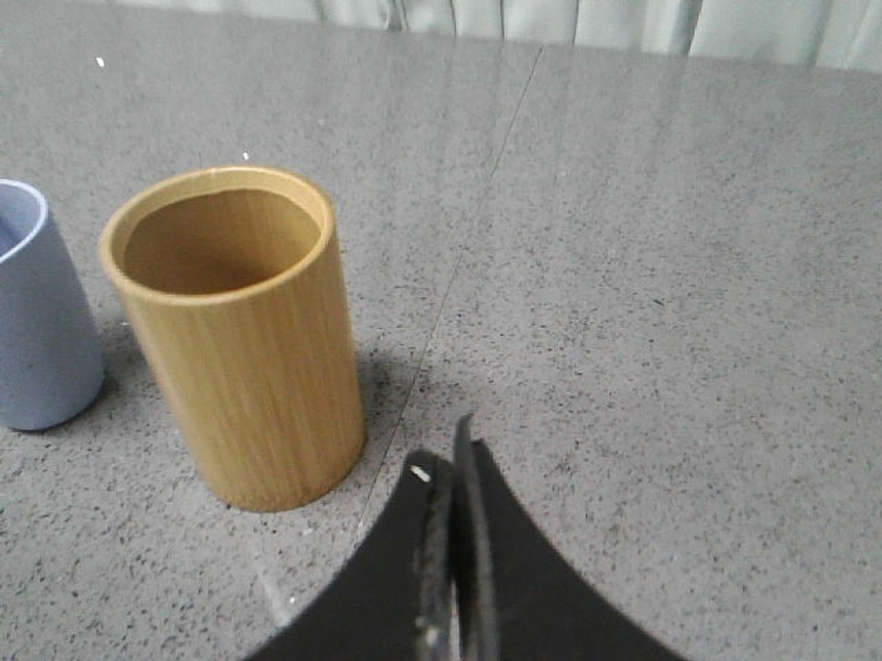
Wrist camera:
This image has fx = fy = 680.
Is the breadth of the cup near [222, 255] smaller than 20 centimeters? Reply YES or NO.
YES
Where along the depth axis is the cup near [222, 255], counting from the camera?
around 28.9 centimeters
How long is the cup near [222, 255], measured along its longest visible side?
around 14.8 centimeters
